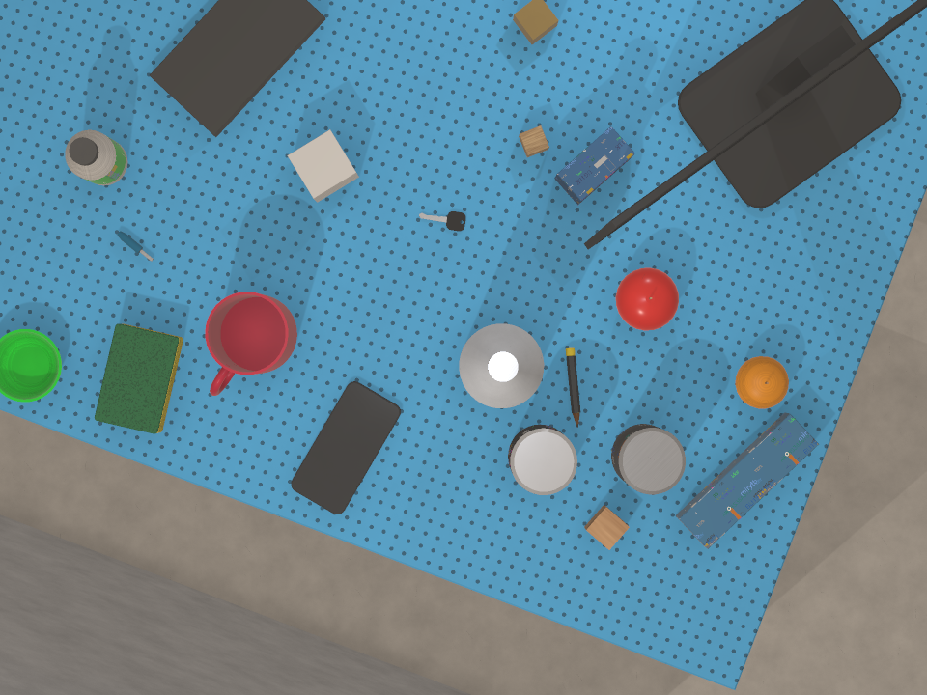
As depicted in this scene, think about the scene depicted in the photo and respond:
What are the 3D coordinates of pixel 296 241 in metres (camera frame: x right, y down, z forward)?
(-0.193, -0.123, 2.157)

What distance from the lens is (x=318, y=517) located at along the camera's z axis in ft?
7.078

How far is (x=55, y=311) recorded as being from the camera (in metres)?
2.157

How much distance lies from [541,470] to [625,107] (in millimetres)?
440

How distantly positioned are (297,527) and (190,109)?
43.07 inches

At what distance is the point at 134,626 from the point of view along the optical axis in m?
2.609

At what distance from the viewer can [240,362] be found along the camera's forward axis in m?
2.153

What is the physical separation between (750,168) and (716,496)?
38.0 centimetres

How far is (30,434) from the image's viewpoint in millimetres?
3070

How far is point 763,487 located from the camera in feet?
6.950

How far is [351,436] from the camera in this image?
2149mm

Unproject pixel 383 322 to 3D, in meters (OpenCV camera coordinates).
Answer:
(-0.092, -0.029, 2.157)

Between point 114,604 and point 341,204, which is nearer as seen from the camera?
point 341,204

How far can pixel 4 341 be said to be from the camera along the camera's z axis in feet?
6.992

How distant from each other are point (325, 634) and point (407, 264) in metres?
1.088
